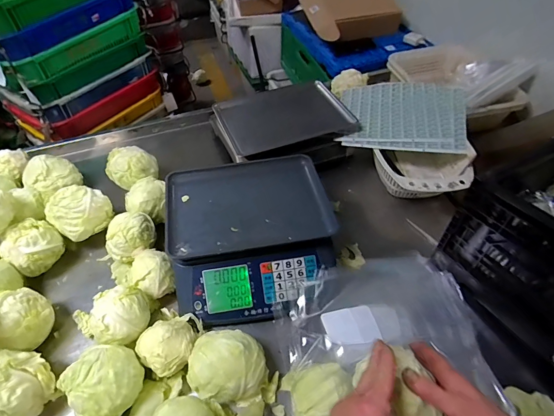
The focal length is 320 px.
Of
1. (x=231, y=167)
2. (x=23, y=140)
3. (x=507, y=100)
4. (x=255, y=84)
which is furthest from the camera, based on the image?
(x=255, y=84)

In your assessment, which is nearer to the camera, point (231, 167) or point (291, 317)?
point (291, 317)

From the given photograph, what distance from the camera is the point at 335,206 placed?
2.818ft

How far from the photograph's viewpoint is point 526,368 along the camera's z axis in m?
0.610

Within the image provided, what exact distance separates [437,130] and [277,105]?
0.413 m

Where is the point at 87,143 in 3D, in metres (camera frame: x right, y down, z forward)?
(-0.601, -0.204, 0.993)

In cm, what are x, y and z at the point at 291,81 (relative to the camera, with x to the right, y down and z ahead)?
(5.9, -59.2, 160.1)

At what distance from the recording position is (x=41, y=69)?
1092 mm

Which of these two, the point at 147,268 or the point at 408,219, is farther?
the point at 408,219

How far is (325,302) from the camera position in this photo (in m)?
0.631

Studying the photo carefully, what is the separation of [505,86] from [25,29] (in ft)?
4.777

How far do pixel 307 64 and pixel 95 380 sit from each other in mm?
1312

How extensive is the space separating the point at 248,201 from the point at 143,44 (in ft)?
3.560

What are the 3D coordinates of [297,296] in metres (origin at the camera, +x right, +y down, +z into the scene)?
(0.038, 0.175, 0.627)

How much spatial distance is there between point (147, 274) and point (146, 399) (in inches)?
8.79

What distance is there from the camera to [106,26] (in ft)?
4.063

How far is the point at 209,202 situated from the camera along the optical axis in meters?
0.692

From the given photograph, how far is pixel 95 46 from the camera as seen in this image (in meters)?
1.235

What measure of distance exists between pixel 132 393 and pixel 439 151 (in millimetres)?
824

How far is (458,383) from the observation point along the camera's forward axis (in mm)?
349

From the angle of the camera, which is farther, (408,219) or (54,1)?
(54,1)

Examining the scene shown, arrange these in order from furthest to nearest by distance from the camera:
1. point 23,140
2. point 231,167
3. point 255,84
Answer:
point 255,84 → point 23,140 → point 231,167

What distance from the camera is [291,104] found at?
94.2 cm
